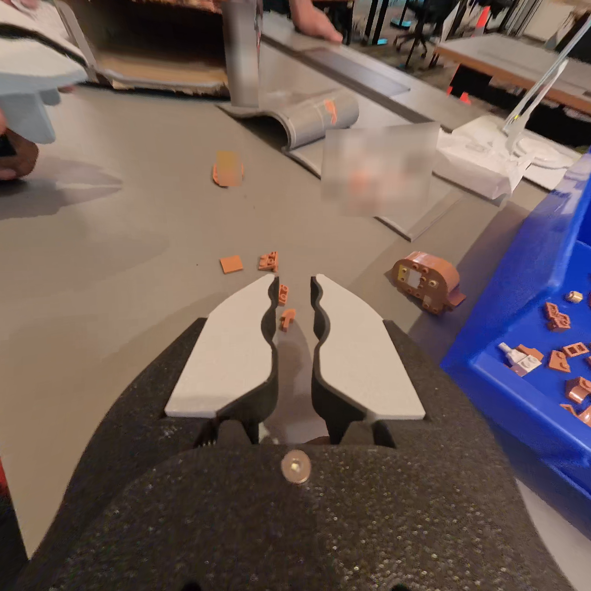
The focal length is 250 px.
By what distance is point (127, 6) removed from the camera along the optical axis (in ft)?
1.546

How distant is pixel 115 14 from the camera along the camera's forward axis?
0.451m

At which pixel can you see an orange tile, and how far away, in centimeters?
(231, 264), 20.8 centimeters

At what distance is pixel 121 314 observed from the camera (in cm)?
17.6

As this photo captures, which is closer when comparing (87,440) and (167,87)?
(87,440)

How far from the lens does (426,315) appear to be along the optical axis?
0.676 ft

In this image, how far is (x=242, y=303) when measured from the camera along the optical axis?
101 millimetres

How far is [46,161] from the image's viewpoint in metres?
0.255

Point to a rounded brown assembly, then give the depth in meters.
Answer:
(422, 281), 0.194 meters

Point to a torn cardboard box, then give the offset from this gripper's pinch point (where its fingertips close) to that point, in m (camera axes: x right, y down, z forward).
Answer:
(153, 57), offset (-0.243, -0.399, 0.282)

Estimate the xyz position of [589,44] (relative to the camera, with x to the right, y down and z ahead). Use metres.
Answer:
(1.871, -1.595, 1.576)

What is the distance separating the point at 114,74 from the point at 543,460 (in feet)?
1.854

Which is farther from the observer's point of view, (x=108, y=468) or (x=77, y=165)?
(x=77, y=165)

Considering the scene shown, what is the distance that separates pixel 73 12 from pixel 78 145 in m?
0.210

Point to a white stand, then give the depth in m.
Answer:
(479,153), 0.311 m

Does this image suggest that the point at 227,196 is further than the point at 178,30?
No

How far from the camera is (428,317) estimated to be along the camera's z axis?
8.04 inches

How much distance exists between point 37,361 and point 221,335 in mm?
152

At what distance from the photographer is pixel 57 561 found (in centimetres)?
4.1

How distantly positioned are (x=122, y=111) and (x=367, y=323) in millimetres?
424

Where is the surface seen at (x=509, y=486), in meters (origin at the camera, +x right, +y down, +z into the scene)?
(0.044, 0.039, 0.051)

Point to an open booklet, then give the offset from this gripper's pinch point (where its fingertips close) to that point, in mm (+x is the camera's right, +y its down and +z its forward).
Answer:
(313, 118), offset (22, -206, 158)
